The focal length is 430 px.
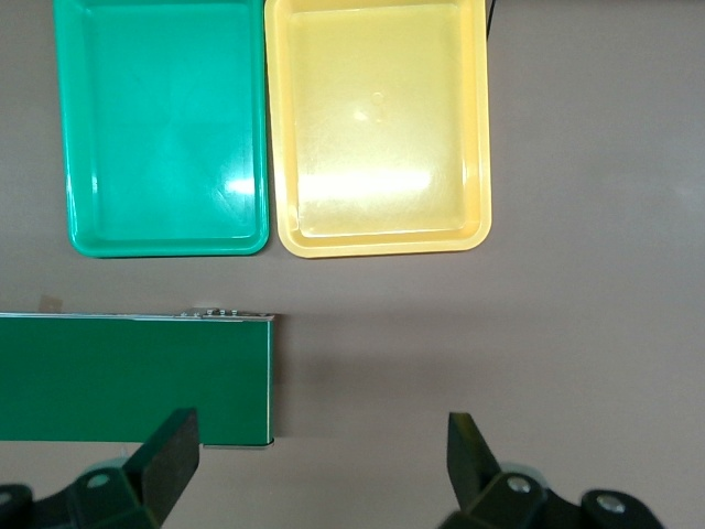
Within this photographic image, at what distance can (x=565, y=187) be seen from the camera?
549 mm

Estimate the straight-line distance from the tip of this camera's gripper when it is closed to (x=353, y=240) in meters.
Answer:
0.390

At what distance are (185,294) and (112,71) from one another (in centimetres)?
30.1

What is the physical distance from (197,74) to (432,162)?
320 millimetres

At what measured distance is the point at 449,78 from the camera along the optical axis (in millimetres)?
540

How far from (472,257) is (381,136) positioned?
0.195m

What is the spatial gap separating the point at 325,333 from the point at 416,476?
0.762 ft

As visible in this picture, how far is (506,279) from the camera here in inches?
21.92

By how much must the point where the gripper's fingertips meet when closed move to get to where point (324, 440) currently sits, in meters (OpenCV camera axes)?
(-0.031, 0.174, 0.407)

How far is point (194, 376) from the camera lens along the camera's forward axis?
49.7 cm

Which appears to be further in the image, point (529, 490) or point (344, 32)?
point (344, 32)

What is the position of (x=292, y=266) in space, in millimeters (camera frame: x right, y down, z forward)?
(-82, 0, 556)

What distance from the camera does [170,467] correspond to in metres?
0.127

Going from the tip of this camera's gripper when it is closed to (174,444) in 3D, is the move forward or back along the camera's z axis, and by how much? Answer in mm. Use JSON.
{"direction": "back", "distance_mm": 34}

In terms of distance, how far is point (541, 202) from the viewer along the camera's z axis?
1.804 feet

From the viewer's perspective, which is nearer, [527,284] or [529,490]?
[529,490]

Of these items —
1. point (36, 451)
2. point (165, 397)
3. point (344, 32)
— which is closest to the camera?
point (165, 397)

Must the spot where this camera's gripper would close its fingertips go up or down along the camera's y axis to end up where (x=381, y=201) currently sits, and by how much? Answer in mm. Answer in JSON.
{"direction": "up", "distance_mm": 144}

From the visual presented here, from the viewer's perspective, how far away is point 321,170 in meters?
0.548

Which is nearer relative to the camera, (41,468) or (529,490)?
(529,490)

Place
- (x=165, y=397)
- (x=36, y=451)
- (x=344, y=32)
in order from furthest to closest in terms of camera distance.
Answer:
1. (x=36, y=451)
2. (x=344, y=32)
3. (x=165, y=397)

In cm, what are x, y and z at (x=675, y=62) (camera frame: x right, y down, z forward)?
(40.8, -26.0, 53.8)

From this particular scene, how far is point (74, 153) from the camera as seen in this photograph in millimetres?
531

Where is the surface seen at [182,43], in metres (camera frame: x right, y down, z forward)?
(-0.220, -0.284, 0.538)

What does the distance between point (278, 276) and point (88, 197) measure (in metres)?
0.264

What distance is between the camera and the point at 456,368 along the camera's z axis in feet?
1.852

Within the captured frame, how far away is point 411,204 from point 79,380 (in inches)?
17.88
